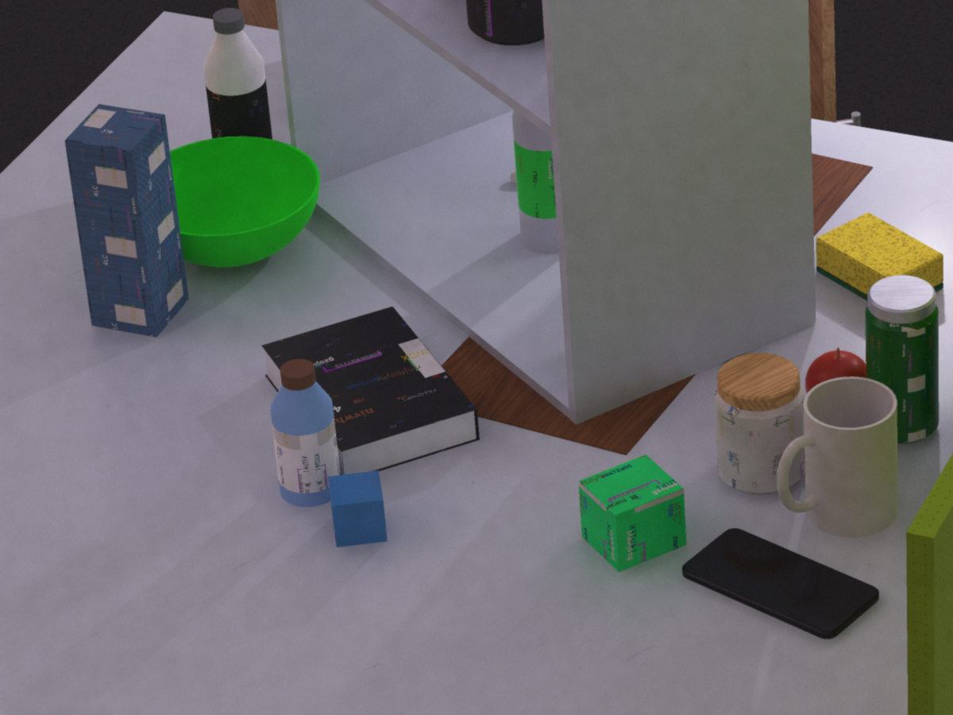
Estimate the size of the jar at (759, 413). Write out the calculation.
True size ≈ 12.3 cm
Endpoints: (759, 353), (759, 493)
Size in the image = 493 − 353 = 140 px
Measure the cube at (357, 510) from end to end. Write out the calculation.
True size ≈ 6.1 cm
Endpoints: (353, 474), (361, 543)
Size in the image = √((361 − 353)² + (543 − 474)²) = 69 px
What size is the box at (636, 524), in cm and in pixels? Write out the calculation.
True size ≈ 8.5 cm
Endpoints: (614, 466), (650, 559)
Size in the image = √((650 − 614)² + (559 − 466)²) = 100 px
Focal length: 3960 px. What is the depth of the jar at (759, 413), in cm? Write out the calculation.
Distance = focal length × true size / size in the image = 3960 × 12.3 / 140 = 347.9 cm
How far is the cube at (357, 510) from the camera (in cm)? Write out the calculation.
Distance = focal length × true size / size in the image = 3960 × 6.1 / 69 = 350.1 cm
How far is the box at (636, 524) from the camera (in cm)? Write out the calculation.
Distance = focal length × true size / size in the image = 3960 × 8.5 / 100 = 336.6 cm
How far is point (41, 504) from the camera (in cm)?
353.0
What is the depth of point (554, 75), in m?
3.37
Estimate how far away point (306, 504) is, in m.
3.50
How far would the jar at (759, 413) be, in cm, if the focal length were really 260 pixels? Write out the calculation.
Distance = focal length × true size / size in the image = 260 × 12.3 / 140 = 22.8 cm
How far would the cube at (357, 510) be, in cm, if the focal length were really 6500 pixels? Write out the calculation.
Distance = focal length × true size / size in the image = 6500 × 6.1 / 69 = 574.6 cm
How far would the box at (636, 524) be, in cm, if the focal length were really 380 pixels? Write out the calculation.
Distance = focal length × true size / size in the image = 380 × 8.5 / 100 = 32.3 cm
